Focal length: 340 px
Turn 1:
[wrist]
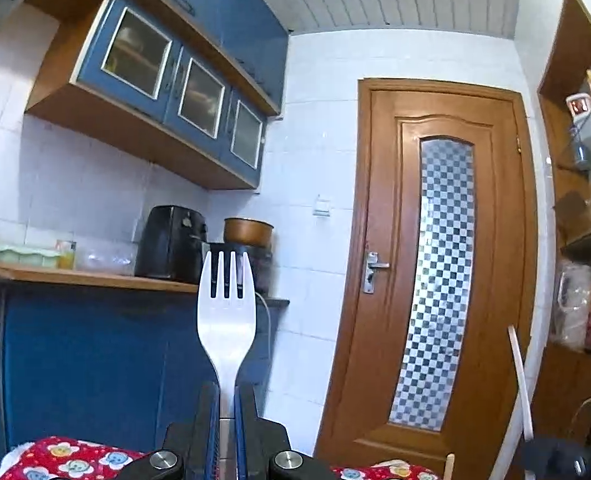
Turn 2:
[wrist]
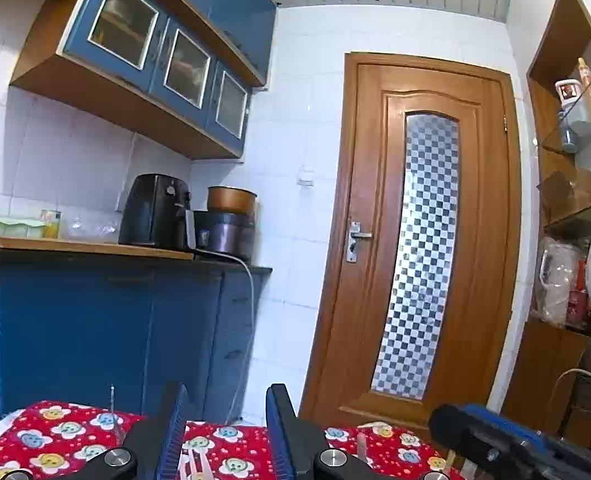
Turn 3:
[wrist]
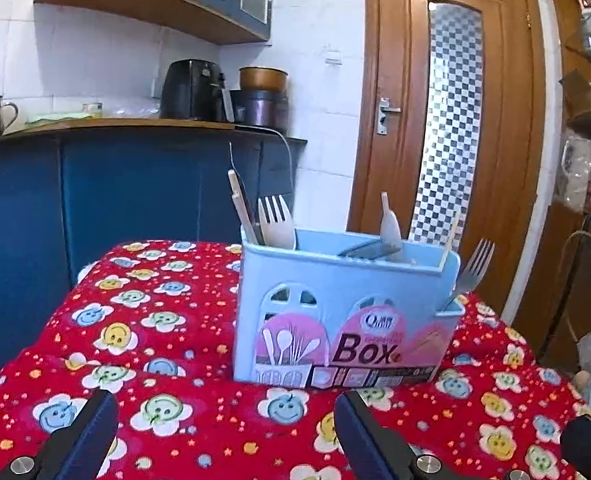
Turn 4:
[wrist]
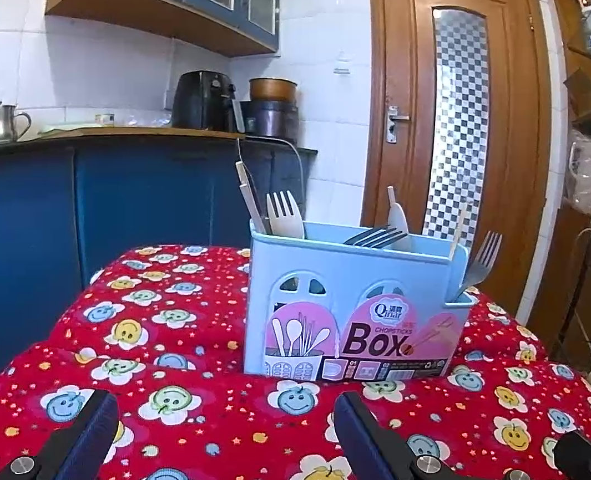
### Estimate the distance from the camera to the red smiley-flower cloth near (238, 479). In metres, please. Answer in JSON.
{"value_m": 0.15}

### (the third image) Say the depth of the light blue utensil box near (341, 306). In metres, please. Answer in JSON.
{"value_m": 0.23}

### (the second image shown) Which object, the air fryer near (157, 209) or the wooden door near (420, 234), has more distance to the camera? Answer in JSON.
{"value": "wooden door"}

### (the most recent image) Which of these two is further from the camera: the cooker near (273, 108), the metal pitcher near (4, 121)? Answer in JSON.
{"value": "cooker"}

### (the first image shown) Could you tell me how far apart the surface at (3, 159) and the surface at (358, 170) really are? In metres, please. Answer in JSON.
{"value_m": 1.43}

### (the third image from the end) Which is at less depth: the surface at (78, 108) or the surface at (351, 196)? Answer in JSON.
{"value": "surface at (78, 108)"}

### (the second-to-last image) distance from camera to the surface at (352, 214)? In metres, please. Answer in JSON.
{"value_m": 1.65}

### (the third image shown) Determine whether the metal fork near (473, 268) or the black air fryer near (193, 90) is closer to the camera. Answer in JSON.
{"value": "metal fork"}

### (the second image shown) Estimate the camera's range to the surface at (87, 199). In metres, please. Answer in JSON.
{"value_m": 1.14}

